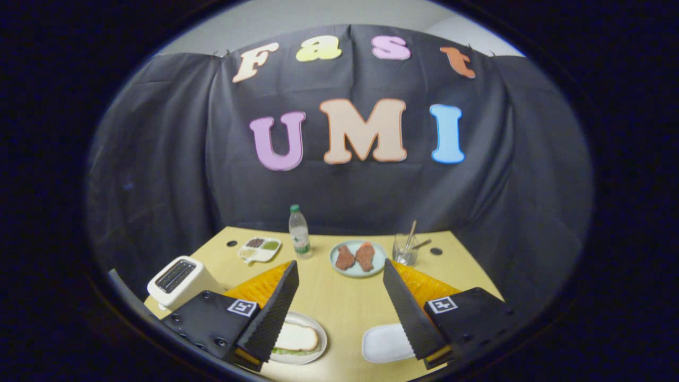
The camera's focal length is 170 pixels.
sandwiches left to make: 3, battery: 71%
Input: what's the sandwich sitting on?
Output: a white plate
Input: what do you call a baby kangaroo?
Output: a baby kangaroo is called a joey.
Input: Is point (355, 302) located more distant from the camera compared to the small divided dish at (259, 249)?
Output: no
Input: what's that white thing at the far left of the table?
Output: it's a toaster.
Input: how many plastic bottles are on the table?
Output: just one
Input: Of the yellow table at (340, 297) and point (384, 249), which one is farther from the camera?
Output: point (384, 249)
Input: I'd like the distance from the camera to point (225, 100).
Output: about 690 millimetres
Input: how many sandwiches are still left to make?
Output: there are 3 sandwiches left to make.
Input: Compare the depth of point (420, 144) and point (302, 313). Which is farther?
Output: point (420, 144)
